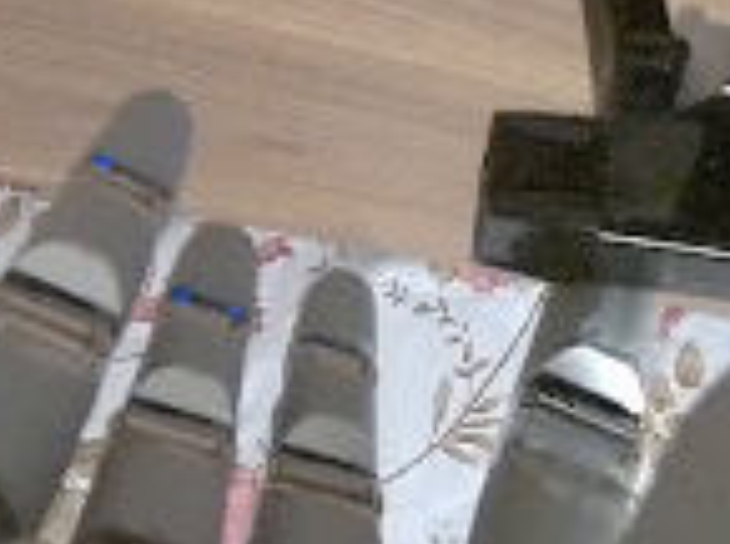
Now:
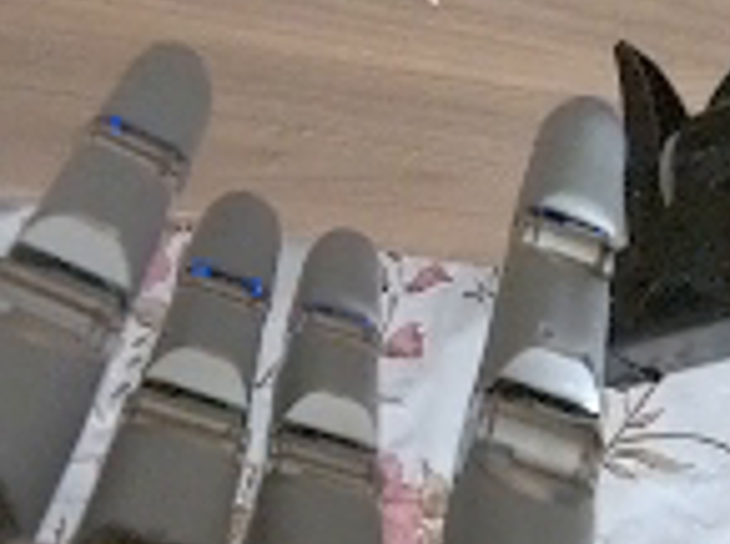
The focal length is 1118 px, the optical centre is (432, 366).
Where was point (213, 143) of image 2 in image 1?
[56, 101]
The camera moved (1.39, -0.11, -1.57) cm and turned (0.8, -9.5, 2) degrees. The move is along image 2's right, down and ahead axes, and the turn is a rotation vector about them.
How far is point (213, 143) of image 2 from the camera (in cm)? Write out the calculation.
In image 1: (56, 101)
Lens distortion: small, but non-square pixels can throw off triangulation
Depth by eye ≈ 51.8 cm
